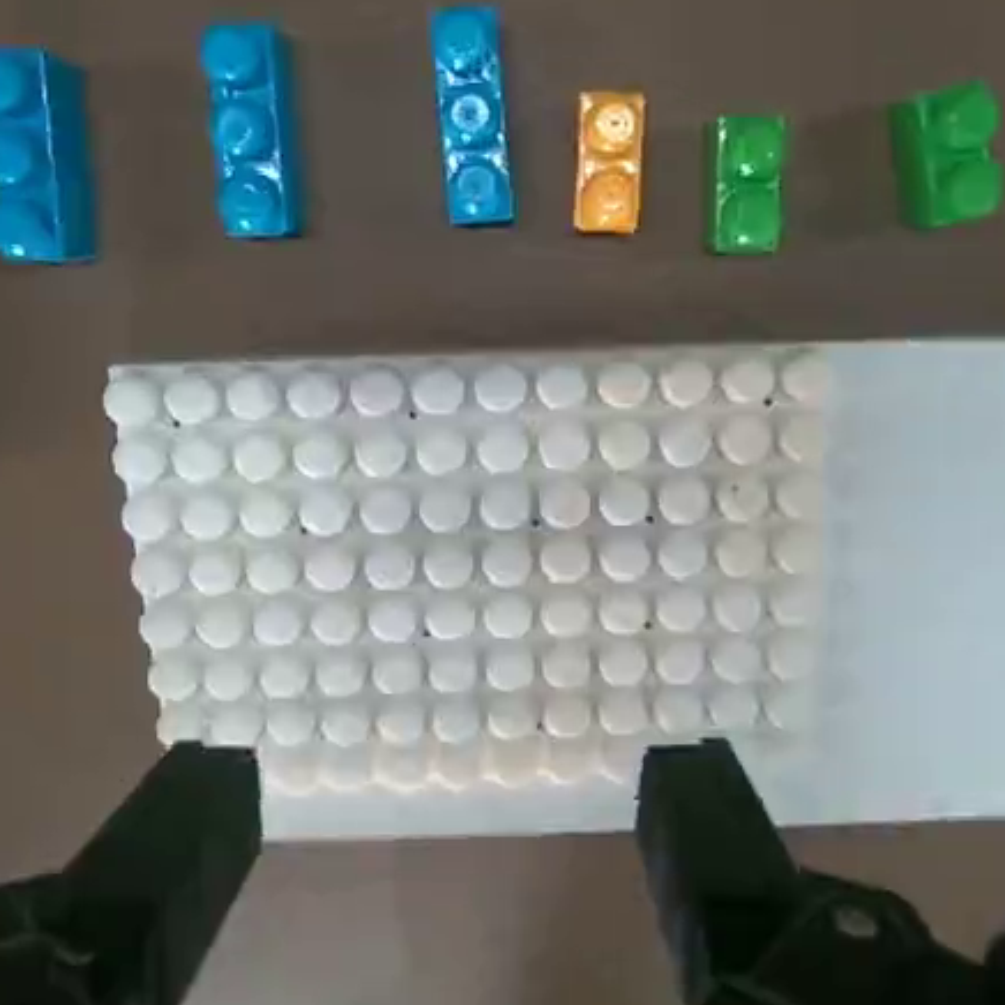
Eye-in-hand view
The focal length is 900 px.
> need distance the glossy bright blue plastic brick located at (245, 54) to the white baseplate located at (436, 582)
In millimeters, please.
271
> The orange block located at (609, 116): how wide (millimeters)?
29
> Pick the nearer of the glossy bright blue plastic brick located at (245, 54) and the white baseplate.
glossy bright blue plastic brick
